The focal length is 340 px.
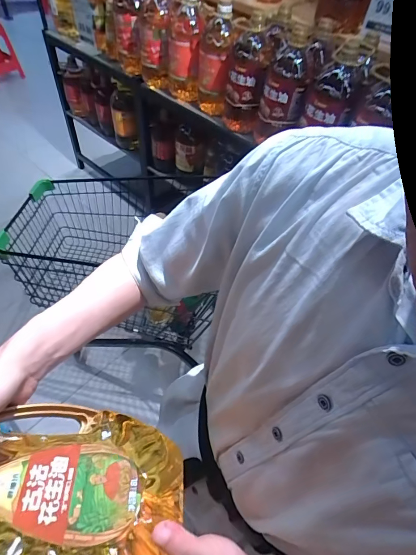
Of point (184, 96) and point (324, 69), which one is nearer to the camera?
point (324, 69)

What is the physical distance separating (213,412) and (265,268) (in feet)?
0.70

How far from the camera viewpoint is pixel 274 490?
1.053 ft

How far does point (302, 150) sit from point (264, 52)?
3.663 feet

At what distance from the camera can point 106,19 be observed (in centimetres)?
157.4

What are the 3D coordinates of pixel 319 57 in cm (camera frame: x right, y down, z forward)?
(37.1, -73.2, 112.5)

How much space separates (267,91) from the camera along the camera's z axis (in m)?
1.10

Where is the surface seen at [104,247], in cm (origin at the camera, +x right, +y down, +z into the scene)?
(-41.6, -12.1, 135.6)

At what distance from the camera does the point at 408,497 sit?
0.709 ft

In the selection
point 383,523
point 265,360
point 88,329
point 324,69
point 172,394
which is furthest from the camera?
point 324,69

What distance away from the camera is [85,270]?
1243 millimetres

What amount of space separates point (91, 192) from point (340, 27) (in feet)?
3.42

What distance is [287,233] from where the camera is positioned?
0.28 metres

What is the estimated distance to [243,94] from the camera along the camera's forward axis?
1.18m

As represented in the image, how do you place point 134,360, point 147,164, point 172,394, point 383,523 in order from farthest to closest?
point 147,164 > point 134,360 > point 172,394 > point 383,523

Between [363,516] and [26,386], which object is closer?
[363,516]

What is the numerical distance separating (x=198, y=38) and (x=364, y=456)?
1.49 m

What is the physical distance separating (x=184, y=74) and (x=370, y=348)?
55.89 inches

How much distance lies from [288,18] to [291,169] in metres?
1.26

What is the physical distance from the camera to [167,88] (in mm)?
1494

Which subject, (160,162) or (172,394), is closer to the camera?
(172,394)

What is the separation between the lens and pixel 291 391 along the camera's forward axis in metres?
0.29

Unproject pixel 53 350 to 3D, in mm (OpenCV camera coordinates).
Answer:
(-157, 74, 342)
